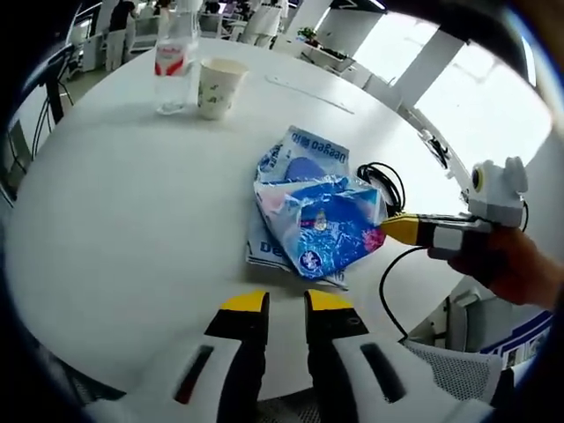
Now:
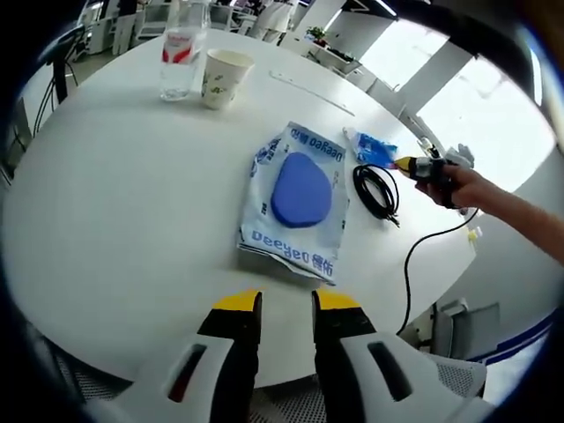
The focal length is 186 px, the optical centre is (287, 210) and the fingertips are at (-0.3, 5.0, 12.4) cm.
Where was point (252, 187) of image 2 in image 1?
[257, 196]
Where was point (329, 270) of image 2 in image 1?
[340, 275]
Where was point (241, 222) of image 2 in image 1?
[249, 234]
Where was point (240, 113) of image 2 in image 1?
[238, 121]
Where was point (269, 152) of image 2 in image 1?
[271, 160]
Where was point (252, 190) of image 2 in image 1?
[257, 200]
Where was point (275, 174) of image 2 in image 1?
[279, 181]
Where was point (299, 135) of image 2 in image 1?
[300, 139]
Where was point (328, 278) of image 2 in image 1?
[340, 283]
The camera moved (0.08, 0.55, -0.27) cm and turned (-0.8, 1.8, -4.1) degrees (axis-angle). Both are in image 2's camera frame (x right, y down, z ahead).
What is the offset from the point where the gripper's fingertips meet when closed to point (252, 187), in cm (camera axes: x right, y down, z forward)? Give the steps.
In image 1: (257, 196)
Lens distortion: small
Without the rotation = (257, 196) rotated by (0.8, -1.8, 4.1) degrees = (252, 191)
Parallax in y = 191 - 187 = 4 px, too small to triangulate
Depth ≈ 18.7 cm
Right of the camera = (x - centre x) · depth / focal length = (252 - 287) · 18.7 / 186 = -3.5 cm
Down from the camera = (y - centre y) · depth / focal length = (187 - 210) · 18.7 / 186 = -2.3 cm
Offset = (right, down, depth) - fingertips = (-3.5, -2.3, 18.7) - (-0.3, 5.0, 12.4) = (-3.2, -7.3, 6.3) cm
Would the fingertips close on that exact spot? no
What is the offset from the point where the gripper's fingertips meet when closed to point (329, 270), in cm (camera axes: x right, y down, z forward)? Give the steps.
In image 1: (340, 275)
Lens distortion: small
Without the rotation = (340, 275) rotated by (0.8, -1.8, 4.1) degrees = (329, 275)
Parallax in y = 275 - 270 = 5 px, too small to triangulate
Depth ≈ 17.5 cm
Right of the camera ≈ 4.1 cm
Down from the camera ≈ 6.0 cm
Offset = (right, down, depth) - fingertips = (4.1, 6.0, 17.5) - (-0.3, 5.0, 12.4) = (4.4, 1.0, 5.1) cm
Would the fingertips close on that exact spot? no
